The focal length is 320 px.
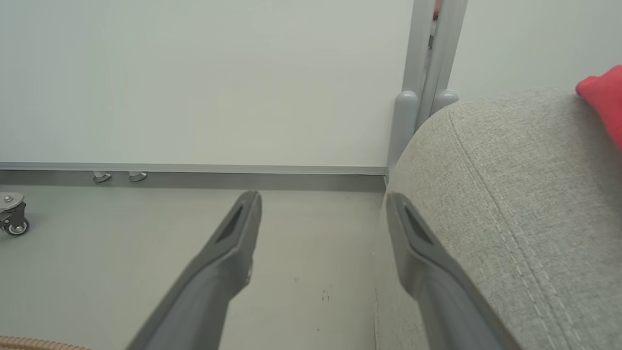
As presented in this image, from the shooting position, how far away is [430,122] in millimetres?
289

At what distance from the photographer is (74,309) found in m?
0.475

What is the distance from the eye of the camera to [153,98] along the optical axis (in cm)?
57.0

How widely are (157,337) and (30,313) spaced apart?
60.6cm

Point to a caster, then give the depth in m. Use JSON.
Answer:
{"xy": [7, 222], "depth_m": 0.579}

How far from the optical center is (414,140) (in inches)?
11.81

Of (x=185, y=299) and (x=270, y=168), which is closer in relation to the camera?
(x=185, y=299)

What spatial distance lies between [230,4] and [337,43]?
0.568ft

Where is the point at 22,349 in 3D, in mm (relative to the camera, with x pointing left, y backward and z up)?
(276, -285, -166)

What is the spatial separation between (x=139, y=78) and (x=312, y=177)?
15.53 inches

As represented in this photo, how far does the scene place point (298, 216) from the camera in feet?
2.042

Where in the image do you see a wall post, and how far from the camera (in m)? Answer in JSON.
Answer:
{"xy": [427, 73], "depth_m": 0.519}

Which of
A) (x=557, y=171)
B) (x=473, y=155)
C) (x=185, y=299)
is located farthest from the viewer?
(x=473, y=155)

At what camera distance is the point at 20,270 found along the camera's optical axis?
0.537m

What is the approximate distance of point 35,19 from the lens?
0.498 m

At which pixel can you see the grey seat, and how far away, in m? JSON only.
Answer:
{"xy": [511, 201], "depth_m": 0.163}

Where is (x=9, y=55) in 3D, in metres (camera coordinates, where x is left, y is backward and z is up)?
(0.537, -0.535, 0.213)

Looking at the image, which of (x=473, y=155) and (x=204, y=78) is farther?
(x=204, y=78)

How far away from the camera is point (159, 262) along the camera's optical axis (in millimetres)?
542

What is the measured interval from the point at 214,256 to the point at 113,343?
482 millimetres
